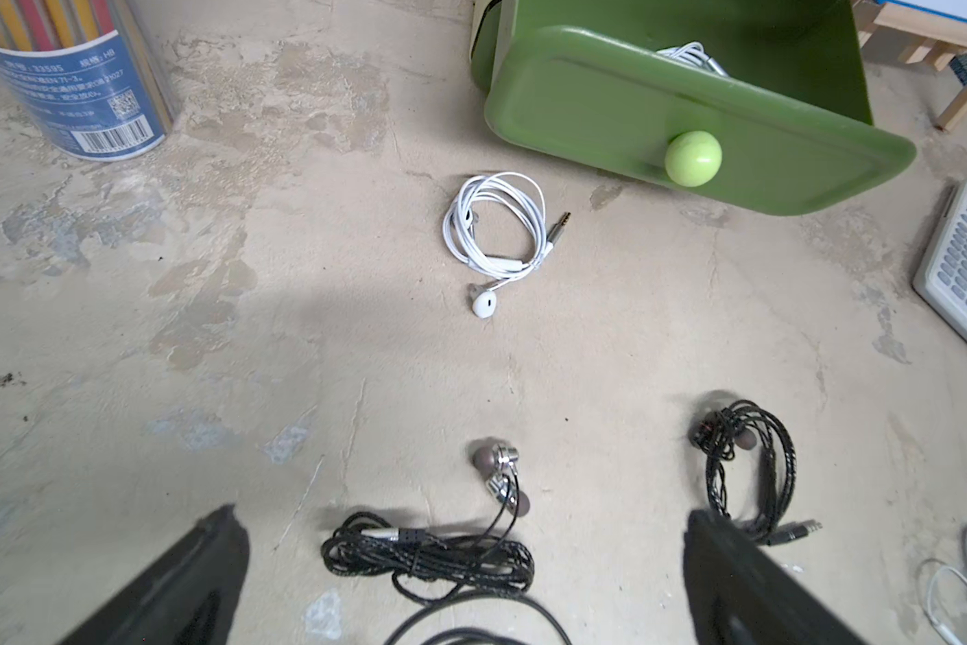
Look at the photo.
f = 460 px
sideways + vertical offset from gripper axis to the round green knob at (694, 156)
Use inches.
right 3.9 inches, up 1.5 inches
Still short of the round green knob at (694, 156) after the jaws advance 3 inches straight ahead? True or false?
true
